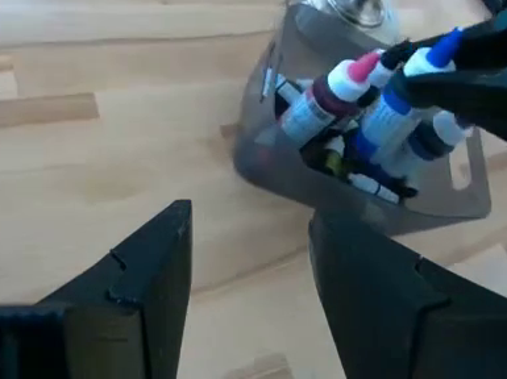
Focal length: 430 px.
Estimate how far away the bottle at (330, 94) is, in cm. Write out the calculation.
Physical size ≈ 3.4 cm
Edge pixels: (319, 77), (345, 115)
Apparent size = √((345 - 319)² + (115 - 77)²) = 46 px
Depth = focal length × physical size / apparent size = 430 × 3.4 / 46 = 31.8 cm
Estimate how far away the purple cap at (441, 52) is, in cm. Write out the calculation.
Physical size ≈ 2.7 cm
Edge pixels: (432, 65), (459, 29)
Apparent size = √((459 - 432)² + (65 - 29)²) = 45 px
Depth = focal length × physical size / apparent size = 430 × 2.7 / 45 = 25.8 cm
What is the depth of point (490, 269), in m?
0.41
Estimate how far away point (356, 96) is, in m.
0.30
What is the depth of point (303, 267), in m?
0.33
